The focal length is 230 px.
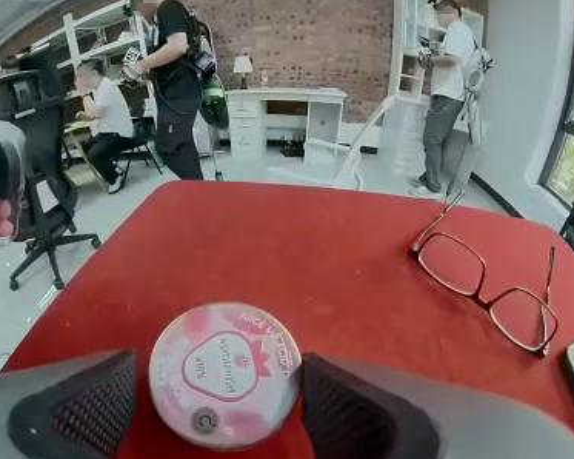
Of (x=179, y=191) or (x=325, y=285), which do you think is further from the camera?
(x=179, y=191)

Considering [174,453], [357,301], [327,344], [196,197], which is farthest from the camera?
[196,197]

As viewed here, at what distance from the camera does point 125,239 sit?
0.18 m

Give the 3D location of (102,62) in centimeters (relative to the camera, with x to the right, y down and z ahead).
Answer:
(-234.2, -241.4, 214.3)

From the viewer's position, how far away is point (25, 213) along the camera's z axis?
2.214 ft

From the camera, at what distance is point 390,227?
0.765 ft

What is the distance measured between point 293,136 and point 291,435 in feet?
10.47

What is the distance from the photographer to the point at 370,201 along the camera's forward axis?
273 mm

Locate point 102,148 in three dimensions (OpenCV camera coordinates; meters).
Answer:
(-1.623, -0.781, 1.617)

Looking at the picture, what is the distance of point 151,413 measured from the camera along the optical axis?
80 mm

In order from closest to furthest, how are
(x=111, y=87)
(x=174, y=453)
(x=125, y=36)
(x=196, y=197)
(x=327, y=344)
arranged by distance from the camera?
1. (x=174, y=453)
2. (x=327, y=344)
3. (x=196, y=197)
4. (x=111, y=87)
5. (x=125, y=36)

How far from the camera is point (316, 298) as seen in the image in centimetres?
15.6

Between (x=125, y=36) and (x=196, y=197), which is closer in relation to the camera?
(x=196, y=197)

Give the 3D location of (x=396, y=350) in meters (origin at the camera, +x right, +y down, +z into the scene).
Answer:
(0.068, 0.069, 0.131)

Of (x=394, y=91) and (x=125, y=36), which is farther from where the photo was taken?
(x=394, y=91)

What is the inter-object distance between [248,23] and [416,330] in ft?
10.73

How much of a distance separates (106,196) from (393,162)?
3074 mm

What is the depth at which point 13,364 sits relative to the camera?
0.07m

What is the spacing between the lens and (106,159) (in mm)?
1707

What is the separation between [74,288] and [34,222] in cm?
123.3

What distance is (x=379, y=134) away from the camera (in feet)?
9.88

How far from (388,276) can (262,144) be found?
282.1cm

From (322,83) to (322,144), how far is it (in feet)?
5.84
